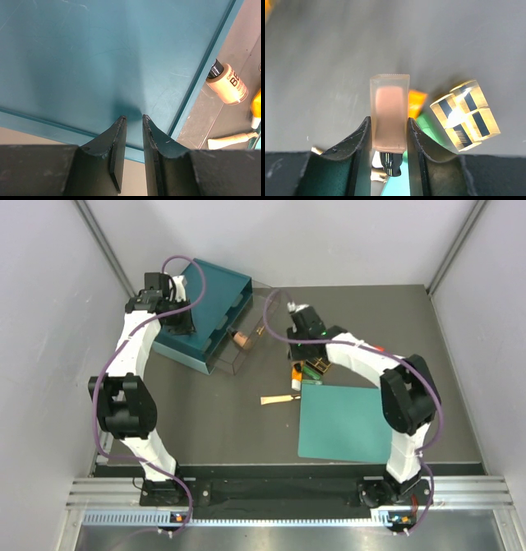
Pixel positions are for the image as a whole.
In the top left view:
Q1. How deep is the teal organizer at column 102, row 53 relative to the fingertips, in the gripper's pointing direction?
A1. 34 millimeters forward.

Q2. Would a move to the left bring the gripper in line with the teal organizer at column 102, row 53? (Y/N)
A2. Y

